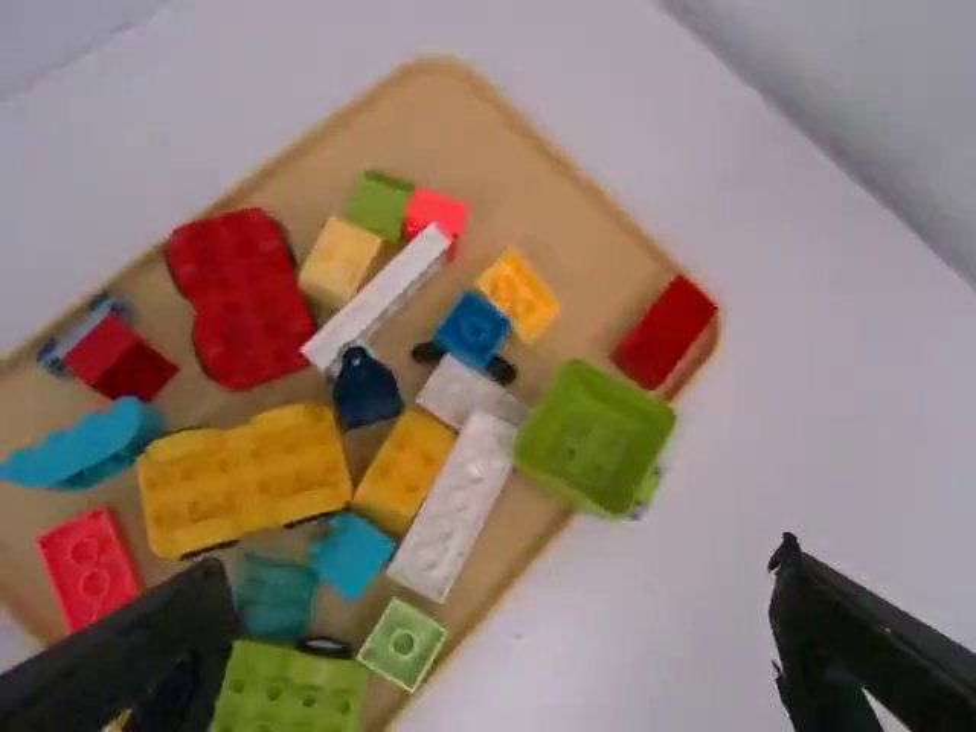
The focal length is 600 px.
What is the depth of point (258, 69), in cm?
37.6
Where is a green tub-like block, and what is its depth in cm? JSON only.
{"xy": [590, 439], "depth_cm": 31.7}
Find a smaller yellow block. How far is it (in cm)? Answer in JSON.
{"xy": [404, 465], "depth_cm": 30.6}
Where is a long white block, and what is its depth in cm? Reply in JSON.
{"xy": [458, 513], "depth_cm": 30.6}
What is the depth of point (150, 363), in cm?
30.2
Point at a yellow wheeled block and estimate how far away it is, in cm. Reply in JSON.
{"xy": [250, 481], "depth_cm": 28.9}
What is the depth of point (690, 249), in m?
0.394
